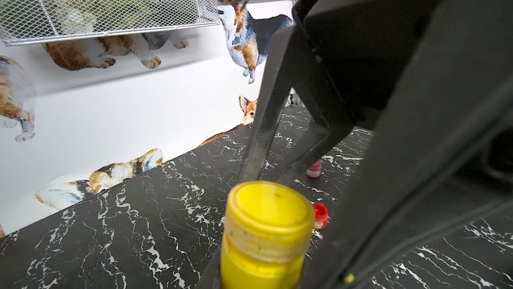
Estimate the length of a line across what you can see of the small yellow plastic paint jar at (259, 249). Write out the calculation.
Actual size ≈ 3.0 cm
Edge pixels: (222, 242), (303, 258)
Size in pixels = √((303 - 222)² + (258 - 242)²) = 83 px
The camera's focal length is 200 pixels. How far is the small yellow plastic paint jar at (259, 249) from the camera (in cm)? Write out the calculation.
Distance from the camera = focal length × actual size / size in pixels = 200 × 3.0 / 83 = 7.2 cm
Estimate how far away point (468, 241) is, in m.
0.318
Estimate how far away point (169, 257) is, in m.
0.341
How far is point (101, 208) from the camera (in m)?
0.457
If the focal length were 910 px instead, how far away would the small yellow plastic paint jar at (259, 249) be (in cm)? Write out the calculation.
Distance from the camera = focal length × actual size / size in pixels = 910 × 3.0 / 83 = 32.9 cm
